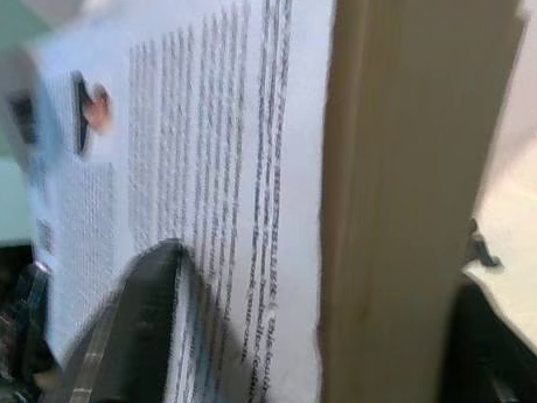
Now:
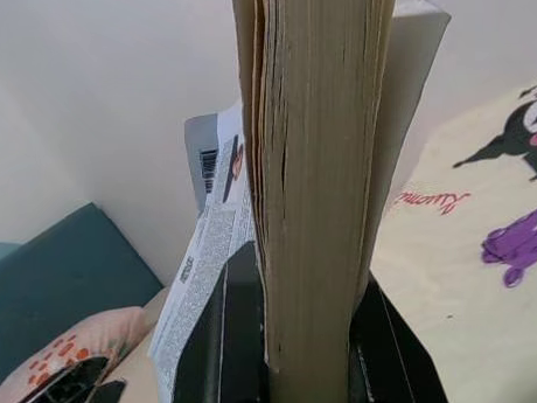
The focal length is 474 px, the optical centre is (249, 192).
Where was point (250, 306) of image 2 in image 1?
on the gripper
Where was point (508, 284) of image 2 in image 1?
out of view
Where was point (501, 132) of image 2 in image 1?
out of view
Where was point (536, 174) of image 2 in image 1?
out of view
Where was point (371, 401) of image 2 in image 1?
on the gripper
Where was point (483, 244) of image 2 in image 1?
out of view
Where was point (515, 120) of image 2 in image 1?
out of view
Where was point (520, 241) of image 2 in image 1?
out of view
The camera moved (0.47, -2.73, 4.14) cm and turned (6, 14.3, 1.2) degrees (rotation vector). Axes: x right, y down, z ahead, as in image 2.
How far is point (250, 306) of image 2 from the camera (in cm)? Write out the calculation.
In image 1: it moves with the camera, so can't triangulate
Depth ≈ 7.3 cm
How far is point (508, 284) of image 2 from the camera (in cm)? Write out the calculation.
In image 1: out of view, so can't triangulate
Depth ≈ 45.7 cm
